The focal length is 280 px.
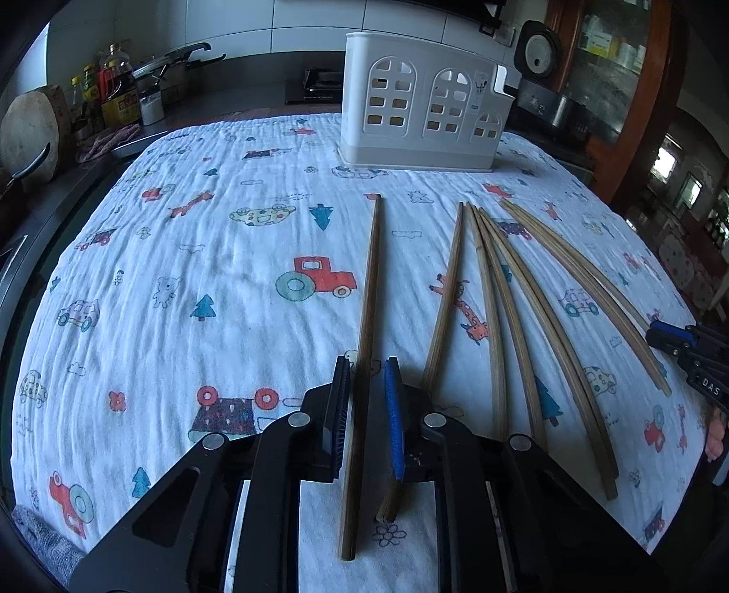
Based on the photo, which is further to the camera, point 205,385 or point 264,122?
point 264,122

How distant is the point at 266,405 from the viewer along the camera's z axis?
11.2cm

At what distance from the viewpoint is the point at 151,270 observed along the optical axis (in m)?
0.152

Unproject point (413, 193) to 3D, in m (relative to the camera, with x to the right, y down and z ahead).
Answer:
(0.041, -0.091, 0.240)

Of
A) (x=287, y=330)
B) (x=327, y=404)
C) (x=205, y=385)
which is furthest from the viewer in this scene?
(x=287, y=330)

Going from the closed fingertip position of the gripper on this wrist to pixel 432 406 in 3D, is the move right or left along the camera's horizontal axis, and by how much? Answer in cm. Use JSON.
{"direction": "right", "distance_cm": 2.1}

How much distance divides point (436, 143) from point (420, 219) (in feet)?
0.383

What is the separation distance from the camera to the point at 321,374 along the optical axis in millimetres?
125

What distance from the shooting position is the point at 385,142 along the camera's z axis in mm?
253

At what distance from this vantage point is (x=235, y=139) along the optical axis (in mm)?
310

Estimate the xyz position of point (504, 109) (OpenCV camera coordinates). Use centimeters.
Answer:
(15.7, -21.3, 24.4)

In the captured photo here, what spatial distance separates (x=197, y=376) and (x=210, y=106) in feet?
2.428

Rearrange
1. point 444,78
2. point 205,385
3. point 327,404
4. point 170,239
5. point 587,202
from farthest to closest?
point 587,202 > point 444,78 > point 170,239 > point 205,385 > point 327,404

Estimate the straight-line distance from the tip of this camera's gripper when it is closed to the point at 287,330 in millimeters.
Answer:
44

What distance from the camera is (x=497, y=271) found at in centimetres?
17.8

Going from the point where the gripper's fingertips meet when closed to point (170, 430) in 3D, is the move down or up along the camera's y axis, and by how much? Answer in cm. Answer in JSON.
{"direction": "down", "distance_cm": 2.8}

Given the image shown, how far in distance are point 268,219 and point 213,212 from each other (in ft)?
0.172

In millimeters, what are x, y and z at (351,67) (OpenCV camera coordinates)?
(-15, -210, 197)

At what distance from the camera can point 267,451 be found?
0.191 feet

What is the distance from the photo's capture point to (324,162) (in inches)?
10.60

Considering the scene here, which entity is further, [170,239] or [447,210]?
[447,210]

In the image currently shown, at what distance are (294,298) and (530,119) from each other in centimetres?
113.8

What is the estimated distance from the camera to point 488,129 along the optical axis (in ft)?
0.854

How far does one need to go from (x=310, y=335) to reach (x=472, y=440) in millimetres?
95

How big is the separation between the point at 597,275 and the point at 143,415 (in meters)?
0.353

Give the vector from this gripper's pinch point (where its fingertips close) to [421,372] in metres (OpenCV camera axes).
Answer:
(0.026, 0.003, 0.001)

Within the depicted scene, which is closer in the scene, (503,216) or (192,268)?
(192,268)
